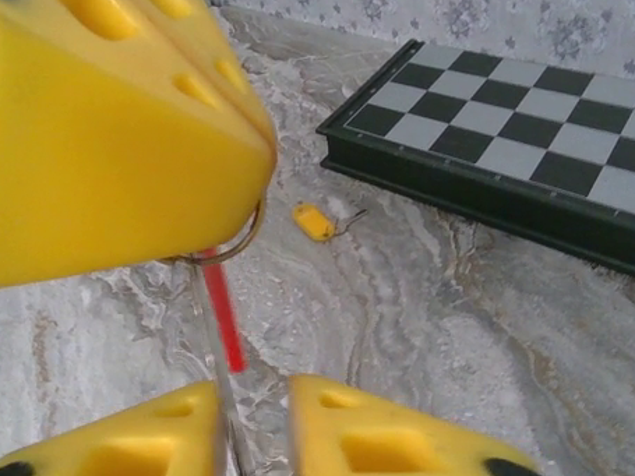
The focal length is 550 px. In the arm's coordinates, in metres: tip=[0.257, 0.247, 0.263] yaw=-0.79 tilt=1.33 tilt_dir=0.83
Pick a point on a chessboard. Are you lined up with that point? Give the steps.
Chessboard: pixel (528, 141)
Spot straight below the gripper: (257, 403)
Offset right in the picture ≈ 0.188 m
Offset up in the picture ≈ 0.311 m
Picture right, in the arm's axes = (cos(yaw), sin(yaw)) = (cos(-0.79), sin(-0.79)) = (0.704, -0.710)
Picture up, in the arm's axes = (-sin(yaw), cos(yaw)) = (0.710, 0.704)
Move = offset right × picture right + offset up × picture up = 0.188 × (0.704, -0.710) + 0.311 × (0.710, 0.704) = (0.353, 0.085) m
New position = tip + move = (0.257, 0.247) + (0.353, 0.085) = (0.610, 0.332) m
Distance to move = √(0.353² + 0.085²) = 0.363 m
Lined up (within 0.02 m)? 0.363 ≥ 0.02, so no
